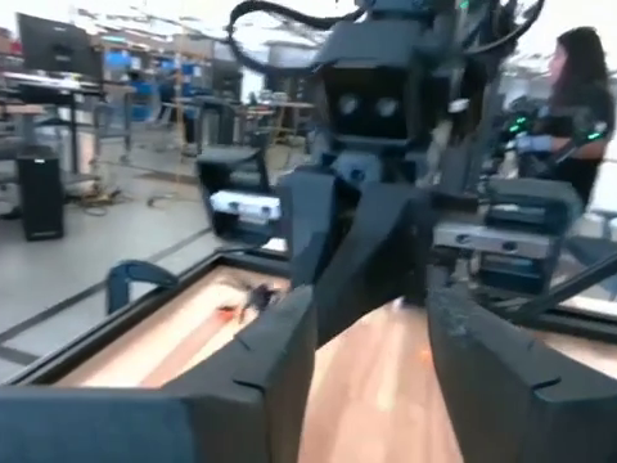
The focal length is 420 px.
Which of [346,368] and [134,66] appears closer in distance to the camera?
[346,368]

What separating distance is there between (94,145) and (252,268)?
468.4cm

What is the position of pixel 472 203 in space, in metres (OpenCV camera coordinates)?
(0.075, -0.013, 0.185)

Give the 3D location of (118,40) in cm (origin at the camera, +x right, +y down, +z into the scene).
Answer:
(-215.5, -218.0, 489.9)

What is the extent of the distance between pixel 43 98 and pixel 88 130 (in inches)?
33.72

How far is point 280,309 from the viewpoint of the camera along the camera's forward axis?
89mm

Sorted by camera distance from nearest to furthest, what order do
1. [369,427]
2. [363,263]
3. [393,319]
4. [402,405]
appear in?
[363,263] < [369,427] < [402,405] < [393,319]

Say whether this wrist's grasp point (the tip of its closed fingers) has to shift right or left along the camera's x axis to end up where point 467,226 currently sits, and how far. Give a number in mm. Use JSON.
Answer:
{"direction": "right", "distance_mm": 56}

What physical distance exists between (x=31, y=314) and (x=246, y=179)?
7.952ft

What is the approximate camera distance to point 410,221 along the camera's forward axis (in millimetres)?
175

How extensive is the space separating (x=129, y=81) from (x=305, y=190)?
5583 mm

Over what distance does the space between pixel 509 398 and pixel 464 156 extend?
0.539 meters

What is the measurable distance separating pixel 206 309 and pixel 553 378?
22.22 inches

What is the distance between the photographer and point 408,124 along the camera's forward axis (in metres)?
0.191

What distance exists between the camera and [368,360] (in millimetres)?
501

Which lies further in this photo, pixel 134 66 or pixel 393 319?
pixel 134 66

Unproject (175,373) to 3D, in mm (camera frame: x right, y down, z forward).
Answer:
(-140, 151, 450)

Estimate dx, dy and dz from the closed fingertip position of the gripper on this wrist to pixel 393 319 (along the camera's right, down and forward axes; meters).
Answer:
(0.109, 0.110, 0.498)

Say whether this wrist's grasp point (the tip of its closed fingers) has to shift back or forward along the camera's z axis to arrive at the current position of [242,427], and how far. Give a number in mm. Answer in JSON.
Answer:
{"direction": "back", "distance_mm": 60}

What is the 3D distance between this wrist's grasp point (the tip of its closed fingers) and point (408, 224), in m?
0.074

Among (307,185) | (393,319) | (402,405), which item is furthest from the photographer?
(393,319)

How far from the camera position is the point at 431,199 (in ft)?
0.561

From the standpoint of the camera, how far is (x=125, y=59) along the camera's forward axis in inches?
196.41

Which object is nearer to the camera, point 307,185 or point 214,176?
point 307,185

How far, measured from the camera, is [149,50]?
16.543 feet

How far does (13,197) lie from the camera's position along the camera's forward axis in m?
3.714

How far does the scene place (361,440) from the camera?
378 millimetres
